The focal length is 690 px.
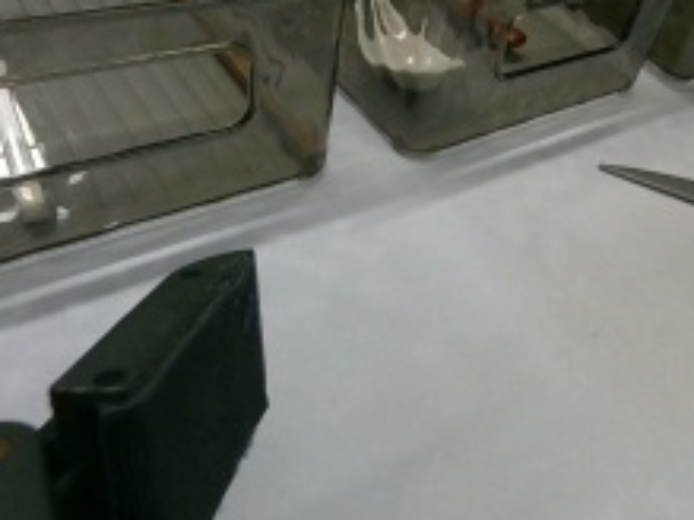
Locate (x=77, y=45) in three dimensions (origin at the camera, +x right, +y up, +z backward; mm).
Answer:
(-67, 54, -182)

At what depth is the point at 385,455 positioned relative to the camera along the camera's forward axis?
189 millimetres

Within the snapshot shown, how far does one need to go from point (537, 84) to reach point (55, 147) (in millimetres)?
186

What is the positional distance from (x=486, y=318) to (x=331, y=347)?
0.053m

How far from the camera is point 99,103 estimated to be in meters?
0.267

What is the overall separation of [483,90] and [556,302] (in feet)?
0.299

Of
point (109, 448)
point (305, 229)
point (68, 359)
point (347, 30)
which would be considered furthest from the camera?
point (347, 30)

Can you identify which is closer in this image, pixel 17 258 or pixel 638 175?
pixel 17 258

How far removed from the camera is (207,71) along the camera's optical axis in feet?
0.938

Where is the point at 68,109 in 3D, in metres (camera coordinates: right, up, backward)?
(-0.099, 0.054, -0.263)

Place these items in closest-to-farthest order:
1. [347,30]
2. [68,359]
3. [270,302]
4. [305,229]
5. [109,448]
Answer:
[109,448] → [68,359] → [270,302] → [305,229] → [347,30]

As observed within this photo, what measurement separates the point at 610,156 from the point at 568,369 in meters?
0.125

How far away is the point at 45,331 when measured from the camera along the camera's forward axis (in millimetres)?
206

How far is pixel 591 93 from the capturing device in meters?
0.315

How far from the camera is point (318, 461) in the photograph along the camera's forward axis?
0.186 metres

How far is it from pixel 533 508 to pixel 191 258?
0.130 metres

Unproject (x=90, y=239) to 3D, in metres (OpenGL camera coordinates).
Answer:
(-0.079, 0.007, -0.230)

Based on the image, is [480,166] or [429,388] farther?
[480,166]

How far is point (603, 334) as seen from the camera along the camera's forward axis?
0.740ft

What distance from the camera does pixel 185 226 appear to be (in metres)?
0.239

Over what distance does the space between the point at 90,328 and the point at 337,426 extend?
76 millimetres

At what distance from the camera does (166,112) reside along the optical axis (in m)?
0.268

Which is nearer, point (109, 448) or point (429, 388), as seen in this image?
point (109, 448)
